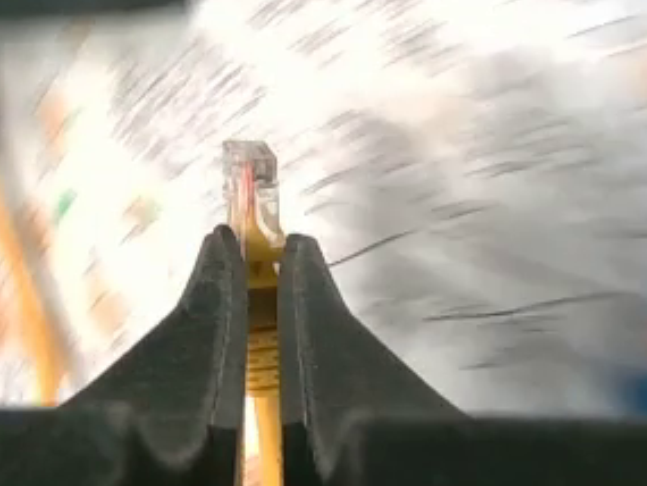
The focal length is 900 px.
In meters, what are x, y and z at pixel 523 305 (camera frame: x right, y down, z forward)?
(0.036, 0.011, 0.166)

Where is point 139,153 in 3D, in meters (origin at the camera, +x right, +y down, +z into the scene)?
(-0.047, -0.023, 0.226)

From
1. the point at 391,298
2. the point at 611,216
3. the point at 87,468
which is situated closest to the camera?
the point at 87,468

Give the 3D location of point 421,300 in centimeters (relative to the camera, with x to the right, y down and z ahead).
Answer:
(1.9, 1.1, 18.2)

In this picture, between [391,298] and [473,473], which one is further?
[391,298]

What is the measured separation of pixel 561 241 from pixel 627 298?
0.014 m

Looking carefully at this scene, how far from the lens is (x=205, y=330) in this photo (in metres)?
0.102

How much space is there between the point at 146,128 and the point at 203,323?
5.00 inches

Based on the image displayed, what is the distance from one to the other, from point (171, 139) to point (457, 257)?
0.082 metres

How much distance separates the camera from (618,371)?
6.23 inches

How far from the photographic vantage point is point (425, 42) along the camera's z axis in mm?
160

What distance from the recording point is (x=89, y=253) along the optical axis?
0.843ft

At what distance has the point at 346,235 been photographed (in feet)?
0.621

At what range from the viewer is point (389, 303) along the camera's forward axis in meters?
0.187

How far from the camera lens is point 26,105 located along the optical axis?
255mm

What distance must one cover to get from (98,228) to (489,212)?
12.7cm

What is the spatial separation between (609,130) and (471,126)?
26mm

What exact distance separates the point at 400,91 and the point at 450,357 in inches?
2.12

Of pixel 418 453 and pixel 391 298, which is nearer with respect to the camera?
pixel 418 453

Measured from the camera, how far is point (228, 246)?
0.138m

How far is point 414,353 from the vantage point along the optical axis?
0.616 feet

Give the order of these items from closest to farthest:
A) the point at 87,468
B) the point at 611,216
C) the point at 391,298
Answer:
the point at 87,468 < the point at 611,216 < the point at 391,298

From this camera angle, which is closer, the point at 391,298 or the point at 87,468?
the point at 87,468
